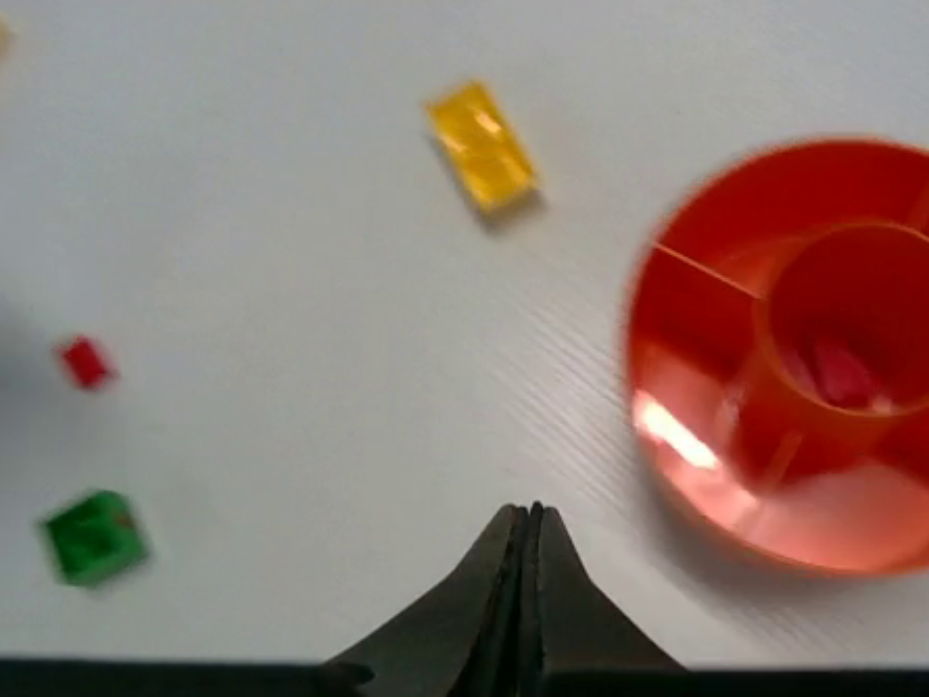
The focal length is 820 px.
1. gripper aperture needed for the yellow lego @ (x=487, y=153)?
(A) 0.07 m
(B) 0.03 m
(B)
